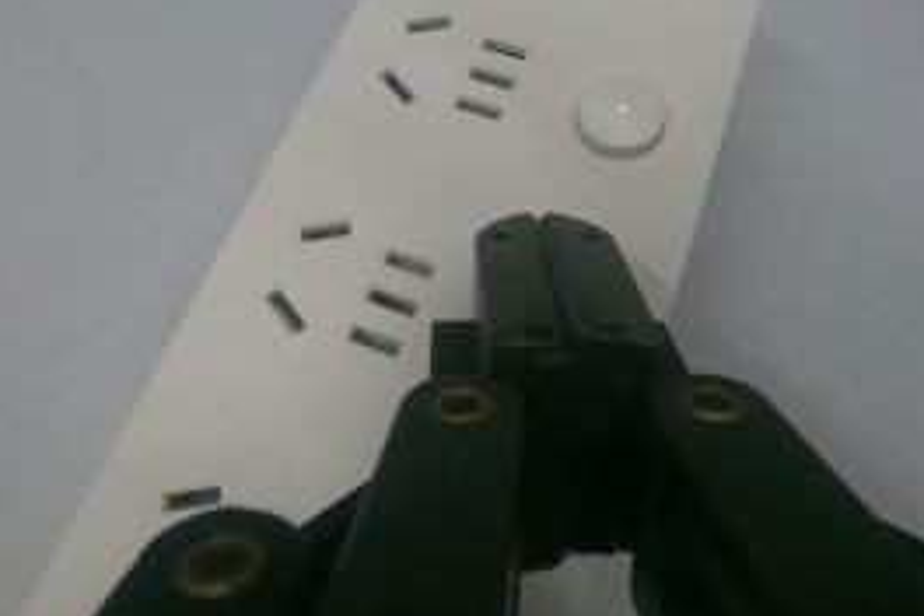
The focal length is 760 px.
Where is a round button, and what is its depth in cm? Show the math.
Position in the image: (621, 103)
Opposite edges: (575, 115), (666, 115)
Span in the image = 666 - 575 = 91 px
Physical span ≈ 1.4 cm
Distance from the camera = focal length × physical span / span in the image = 760 × 1.4 / 91 = 11.7 cm
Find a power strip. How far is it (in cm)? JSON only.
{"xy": [523, 85], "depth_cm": 12.7}
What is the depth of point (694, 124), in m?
0.123
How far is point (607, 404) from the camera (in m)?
0.073
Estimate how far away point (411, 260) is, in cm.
11.4
